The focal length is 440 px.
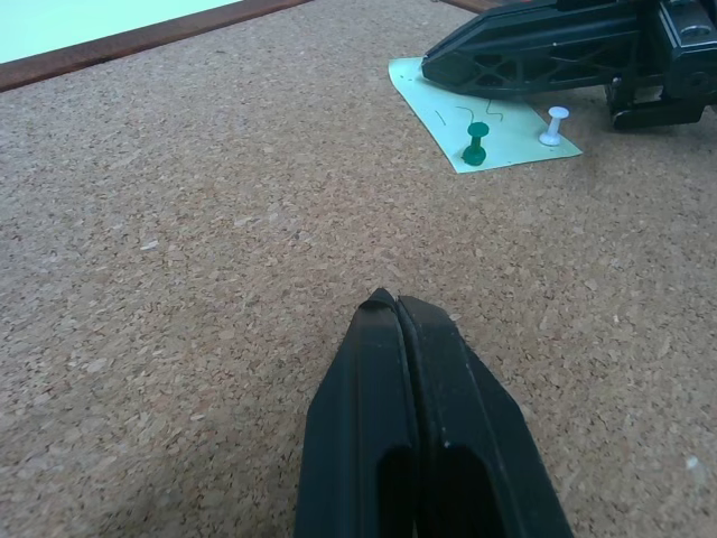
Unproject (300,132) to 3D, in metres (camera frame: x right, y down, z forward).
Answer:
(-0.021, -0.050, 0.157)

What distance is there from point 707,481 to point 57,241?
161 millimetres

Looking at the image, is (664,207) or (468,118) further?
(468,118)

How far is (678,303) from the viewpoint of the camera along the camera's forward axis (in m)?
0.116

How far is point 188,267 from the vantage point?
0.113m

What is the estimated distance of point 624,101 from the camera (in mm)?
166

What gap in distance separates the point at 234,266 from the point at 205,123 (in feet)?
0.232

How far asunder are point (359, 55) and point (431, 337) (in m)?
0.169

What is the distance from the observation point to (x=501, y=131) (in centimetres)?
16.6

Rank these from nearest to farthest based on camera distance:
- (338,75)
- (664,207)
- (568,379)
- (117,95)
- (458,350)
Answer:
(458,350)
(568,379)
(664,207)
(117,95)
(338,75)

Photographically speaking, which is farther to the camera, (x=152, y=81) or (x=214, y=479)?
(x=152, y=81)

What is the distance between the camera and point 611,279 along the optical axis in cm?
12.0

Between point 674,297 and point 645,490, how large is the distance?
0.186ft

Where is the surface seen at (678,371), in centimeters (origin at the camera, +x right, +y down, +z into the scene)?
(7.5, 2.4, 10.2)

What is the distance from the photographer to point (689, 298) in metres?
0.118

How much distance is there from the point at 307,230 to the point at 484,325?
55mm

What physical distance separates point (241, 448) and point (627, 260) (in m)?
0.115

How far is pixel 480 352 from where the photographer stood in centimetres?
10.3

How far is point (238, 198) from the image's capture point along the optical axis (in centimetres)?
13.2

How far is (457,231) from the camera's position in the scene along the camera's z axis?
0.423ft

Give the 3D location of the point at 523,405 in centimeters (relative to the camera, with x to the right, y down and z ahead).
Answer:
(3.6, 2.9, 9.5)

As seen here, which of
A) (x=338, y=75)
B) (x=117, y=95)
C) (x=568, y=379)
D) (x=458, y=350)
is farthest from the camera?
(x=338, y=75)

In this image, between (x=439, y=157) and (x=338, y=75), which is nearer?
(x=439, y=157)
